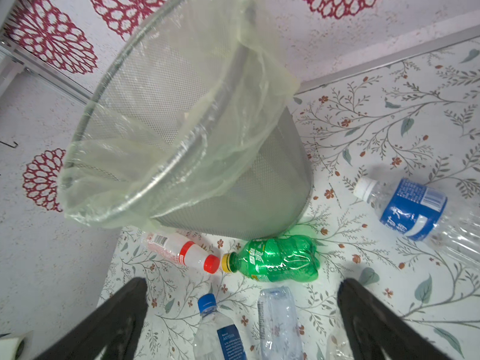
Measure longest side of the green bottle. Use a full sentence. The longest side of the green bottle is approximately 16.1 cm.
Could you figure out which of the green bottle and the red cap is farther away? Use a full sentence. Of the green bottle and the red cap, the one farther from the camera is the red cap.
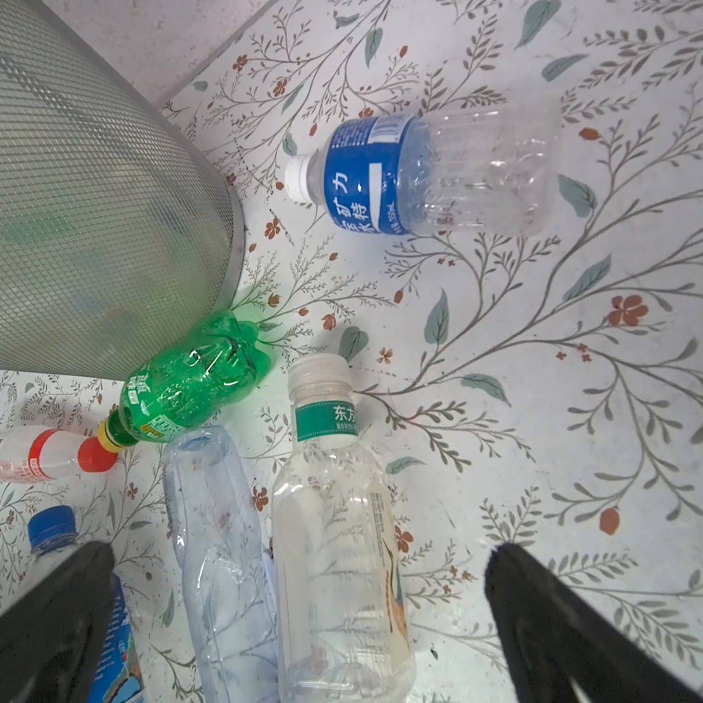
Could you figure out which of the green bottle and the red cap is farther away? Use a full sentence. Of the green bottle and the red cap, the one farther from the camera is the red cap.
